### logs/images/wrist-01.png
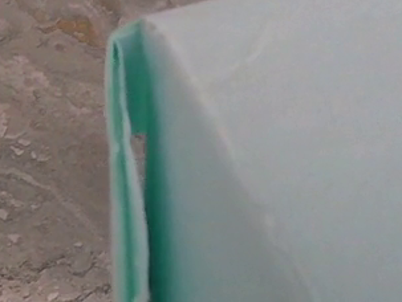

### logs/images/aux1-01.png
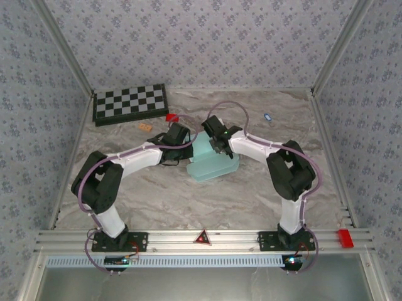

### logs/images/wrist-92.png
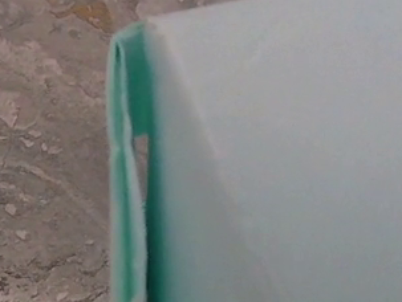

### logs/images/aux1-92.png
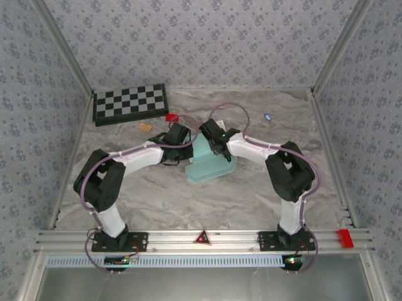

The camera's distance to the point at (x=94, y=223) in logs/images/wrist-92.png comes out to 13.4 cm.
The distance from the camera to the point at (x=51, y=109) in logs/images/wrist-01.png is 13.9 cm.
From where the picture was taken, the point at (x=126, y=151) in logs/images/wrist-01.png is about 14.5 cm away.
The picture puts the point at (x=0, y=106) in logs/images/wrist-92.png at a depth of 12.5 cm.
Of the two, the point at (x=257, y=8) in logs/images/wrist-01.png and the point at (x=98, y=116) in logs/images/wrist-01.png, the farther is the point at (x=257, y=8) in logs/images/wrist-01.png.
